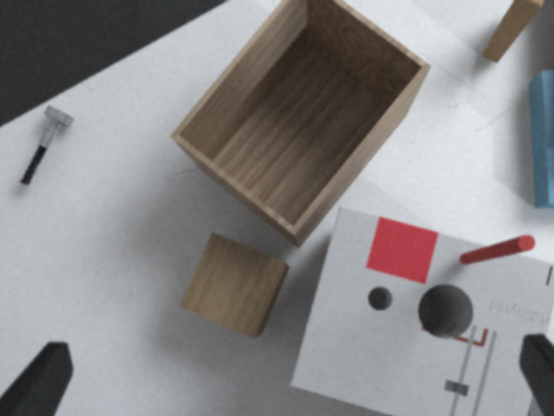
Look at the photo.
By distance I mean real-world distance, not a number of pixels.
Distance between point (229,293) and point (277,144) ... 8.8 centimetres
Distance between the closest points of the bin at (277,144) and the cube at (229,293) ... 1.1 centimetres
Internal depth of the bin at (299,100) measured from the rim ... 6.3 centimetres
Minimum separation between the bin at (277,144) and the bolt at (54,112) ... 7.3 centimetres
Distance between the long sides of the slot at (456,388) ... 0.4 centimetres
